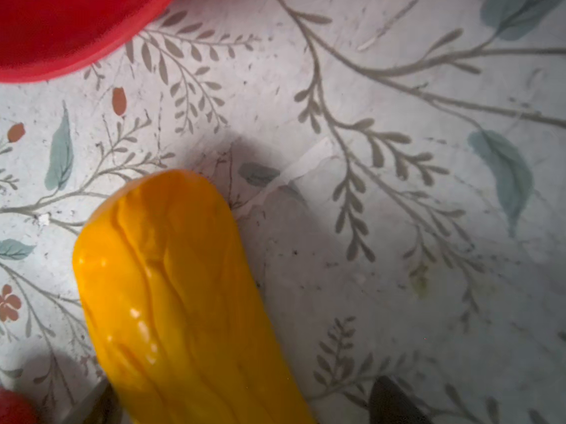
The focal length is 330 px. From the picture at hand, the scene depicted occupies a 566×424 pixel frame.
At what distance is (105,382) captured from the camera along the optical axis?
0.081 metres

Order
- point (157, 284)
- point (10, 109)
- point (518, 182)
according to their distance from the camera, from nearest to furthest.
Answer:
point (157, 284) → point (518, 182) → point (10, 109)

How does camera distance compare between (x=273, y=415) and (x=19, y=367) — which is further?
(x=19, y=367)

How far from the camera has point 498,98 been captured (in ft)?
0.319

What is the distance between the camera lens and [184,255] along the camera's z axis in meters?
0.078

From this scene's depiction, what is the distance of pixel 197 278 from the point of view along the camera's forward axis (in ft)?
0.258

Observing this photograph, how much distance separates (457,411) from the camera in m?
0.104

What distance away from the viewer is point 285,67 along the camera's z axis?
105mm

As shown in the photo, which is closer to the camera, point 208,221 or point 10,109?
point 208,221

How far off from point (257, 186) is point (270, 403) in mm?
58

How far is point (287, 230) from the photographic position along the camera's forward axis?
0.109 metres

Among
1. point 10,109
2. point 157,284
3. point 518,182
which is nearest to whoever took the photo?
point 157,284

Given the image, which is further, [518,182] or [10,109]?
[10,109]

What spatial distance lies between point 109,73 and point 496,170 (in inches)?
5.03

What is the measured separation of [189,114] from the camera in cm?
11.1

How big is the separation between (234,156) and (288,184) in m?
0.020

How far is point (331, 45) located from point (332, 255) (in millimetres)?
60

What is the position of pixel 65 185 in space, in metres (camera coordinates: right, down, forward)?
(-0.085, -0.010, 0.121)

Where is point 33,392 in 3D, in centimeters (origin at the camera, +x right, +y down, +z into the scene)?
(-10.4, 7.0, 13.0)

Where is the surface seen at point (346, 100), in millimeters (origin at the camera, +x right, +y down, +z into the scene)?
(18, -32, 103)

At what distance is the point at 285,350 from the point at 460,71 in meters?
0.093

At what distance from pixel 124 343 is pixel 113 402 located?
20 millimetres

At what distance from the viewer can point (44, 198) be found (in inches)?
4.85
